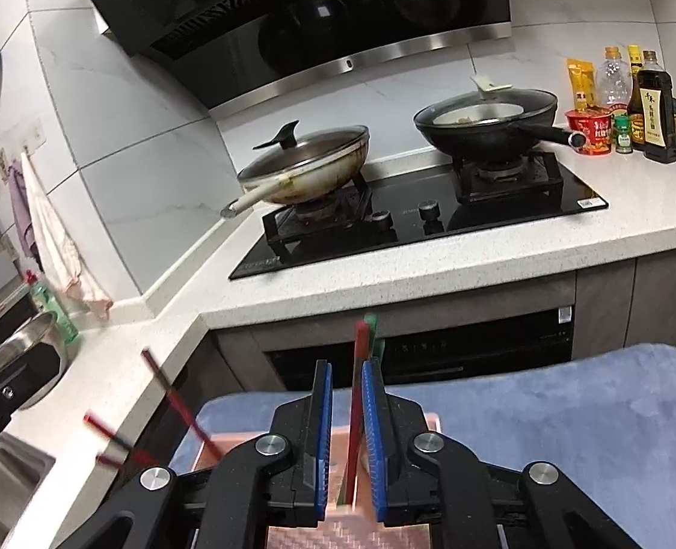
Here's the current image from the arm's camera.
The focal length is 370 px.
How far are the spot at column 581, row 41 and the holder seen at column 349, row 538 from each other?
1197 mm
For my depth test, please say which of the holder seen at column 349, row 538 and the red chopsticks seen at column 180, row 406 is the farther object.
the red chopsticks
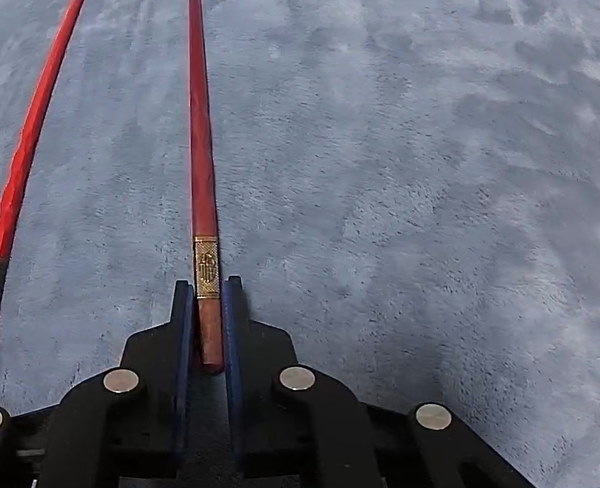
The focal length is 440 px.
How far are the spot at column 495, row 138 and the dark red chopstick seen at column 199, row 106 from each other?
113 mm
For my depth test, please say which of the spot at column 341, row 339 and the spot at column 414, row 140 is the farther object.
the spot at column 414, row 140
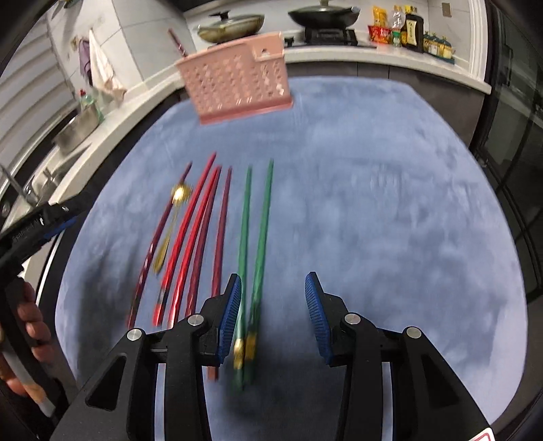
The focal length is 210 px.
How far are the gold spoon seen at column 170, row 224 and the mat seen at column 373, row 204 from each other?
229 mm
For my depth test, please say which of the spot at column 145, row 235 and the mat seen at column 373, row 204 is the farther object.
the spot at column 145, row 235
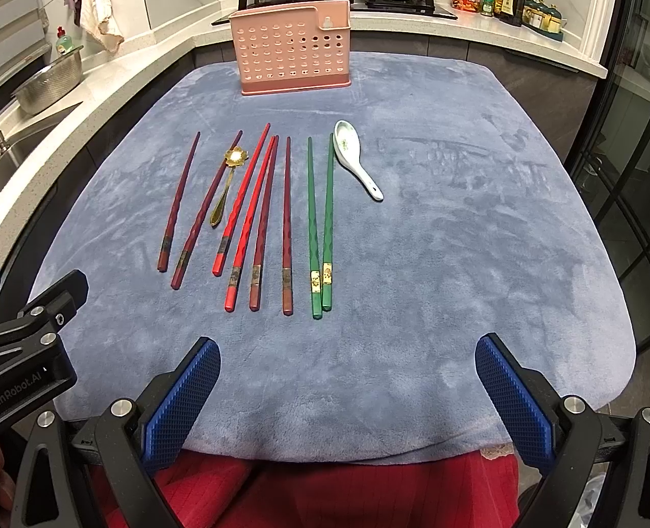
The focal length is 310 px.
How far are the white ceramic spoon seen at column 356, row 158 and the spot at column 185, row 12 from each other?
1068 mm
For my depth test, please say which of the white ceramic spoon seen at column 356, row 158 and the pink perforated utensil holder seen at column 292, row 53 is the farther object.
the pink perforated utensil holder
